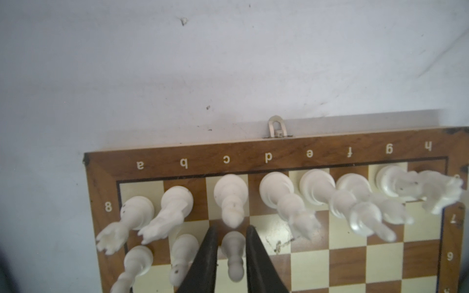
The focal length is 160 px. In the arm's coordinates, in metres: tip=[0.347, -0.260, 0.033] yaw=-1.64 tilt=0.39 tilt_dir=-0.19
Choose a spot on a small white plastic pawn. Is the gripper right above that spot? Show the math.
Small white plastic pawn: at (233, 249)
Spot straight below the gripper: (230, 228)
Gap right in the picture: about 0.002 m
Gap up in the picture: about -0.008 m
Picture right, in the arm's axes = (cos(yaw), sin(yaw)) = (cos(-1.64), sin(-1.64)) = (-0.069, -0.998)
Picture up, in the arm's axes = (-sin(yaw), cos(yaw)) = (0.998, -0.069)
Move = gap right * picture right + gap up * picture up = 0.002 * (-0.069, -0.998) + (-0.008) * (0.998, -0.069) = (-0.008, -0.001) m
Goal = tip + move = (0.347, -0.260) + (-0.008, -0.001) = (0.339, -0.261) m
Length of the move = sqrt((-0.008)^2 + (-0.001)^2) = 0.008 m
Lined up (within 0.02 m)? 0.008 < 0.02, so yes
